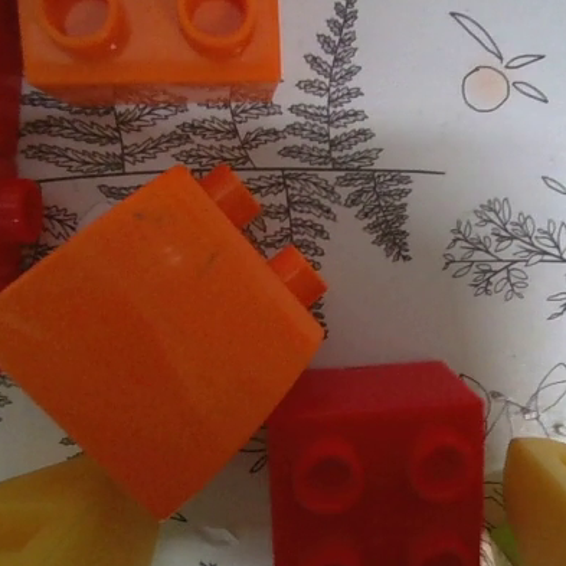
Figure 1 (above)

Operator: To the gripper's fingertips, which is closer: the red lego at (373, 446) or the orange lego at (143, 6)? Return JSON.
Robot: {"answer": "red lego"}
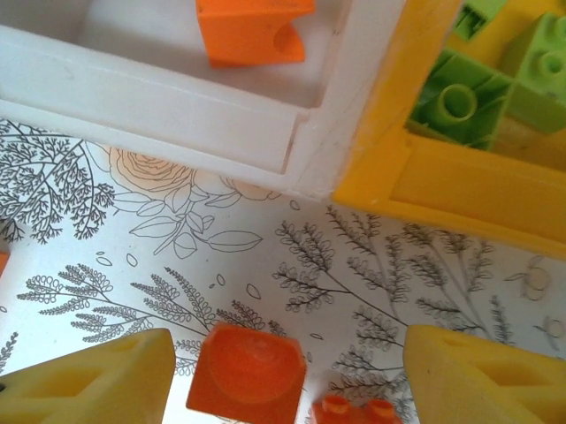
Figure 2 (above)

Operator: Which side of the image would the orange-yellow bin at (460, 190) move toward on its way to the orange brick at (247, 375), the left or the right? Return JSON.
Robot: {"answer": "left"}
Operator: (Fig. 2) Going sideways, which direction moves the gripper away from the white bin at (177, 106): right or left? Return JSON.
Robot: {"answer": "right"}
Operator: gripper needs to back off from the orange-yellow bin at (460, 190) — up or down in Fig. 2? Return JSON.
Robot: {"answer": "down"}
